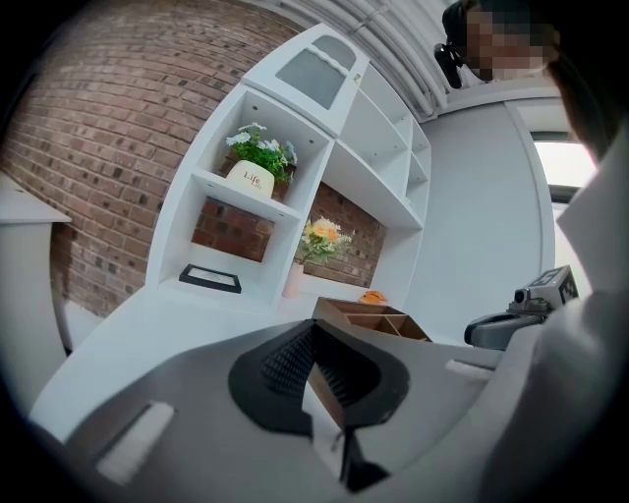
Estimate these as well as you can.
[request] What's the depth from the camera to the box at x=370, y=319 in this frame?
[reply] 7.7 in
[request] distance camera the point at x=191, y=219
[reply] 13.1 in
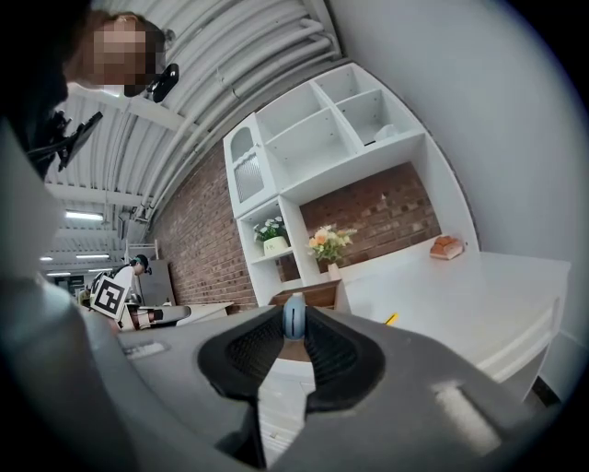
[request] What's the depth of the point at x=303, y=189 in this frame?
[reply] 25.1 in
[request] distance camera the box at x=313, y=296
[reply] 12.7 in
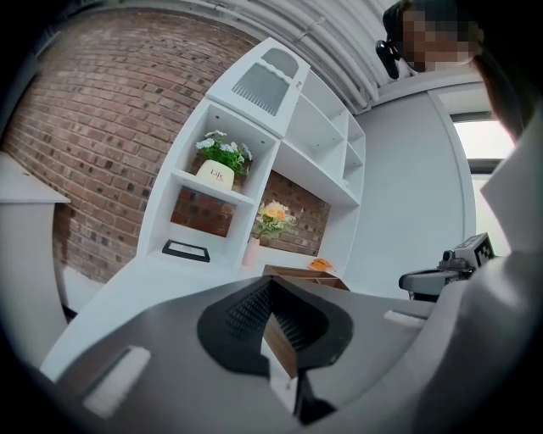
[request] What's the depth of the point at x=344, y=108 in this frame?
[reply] 27.0 in
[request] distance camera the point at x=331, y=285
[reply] 10.7 in
